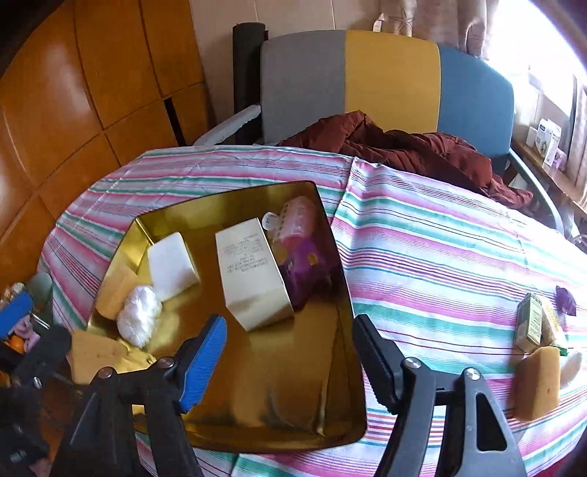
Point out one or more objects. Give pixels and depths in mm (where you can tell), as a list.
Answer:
- purple packet (303, 268): 211 mm
- yellow sponge (538, 382)
- gold tray (294, 396): 171 mm
- cream box (251, 279): 186 mm
- green carton (530, 323)
- maroon cloth (396, 147): 456 mm

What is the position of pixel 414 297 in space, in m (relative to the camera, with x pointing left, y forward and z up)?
(-0.138, 0.217, -0.045)

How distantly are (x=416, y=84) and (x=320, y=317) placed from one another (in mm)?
903

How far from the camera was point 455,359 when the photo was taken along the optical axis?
0.542ft

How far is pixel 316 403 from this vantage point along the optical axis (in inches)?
6.49

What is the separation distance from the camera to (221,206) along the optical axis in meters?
0.299

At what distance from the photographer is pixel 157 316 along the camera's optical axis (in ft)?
0.717

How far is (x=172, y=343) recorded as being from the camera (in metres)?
0.211

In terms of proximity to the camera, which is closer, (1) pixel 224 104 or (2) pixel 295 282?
(2) pixel 295 282

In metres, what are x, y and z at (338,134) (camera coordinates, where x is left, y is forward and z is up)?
(-0.124, 0.489, 0.299)

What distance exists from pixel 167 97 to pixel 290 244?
1.198 m

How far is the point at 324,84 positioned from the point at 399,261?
2.726ft

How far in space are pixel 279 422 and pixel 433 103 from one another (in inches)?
39.57

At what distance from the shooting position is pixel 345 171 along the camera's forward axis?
37.8cm

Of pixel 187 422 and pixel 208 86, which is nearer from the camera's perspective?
pixel 187 422

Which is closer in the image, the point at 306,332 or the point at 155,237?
the point at 306,332

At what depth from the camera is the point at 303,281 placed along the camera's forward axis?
213 mm

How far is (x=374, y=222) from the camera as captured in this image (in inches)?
11.55
